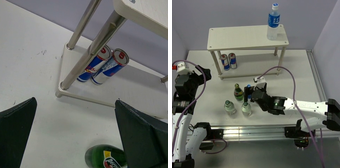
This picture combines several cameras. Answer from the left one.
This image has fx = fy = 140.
How far does the green bottle at pixel (x=107, y=157) sit from the gripper fingertips?
(A) 25.0 centimetres
(B) 7.3 centimetres
(C) 4.0 centimetres
(D) 13.5 centimetres
Answer: (A)
Tell me the along-axis distance from the gripper's tips to the cans at pixel (x=104, y=65).
(A) 47.9 centimetres
(B) 22.0 centimetres
Answer: (B)
Left or right: where is the cans at pixel (x=104, y=65) relative to the jaws?
(A) right
(B) left
Answer: (A)
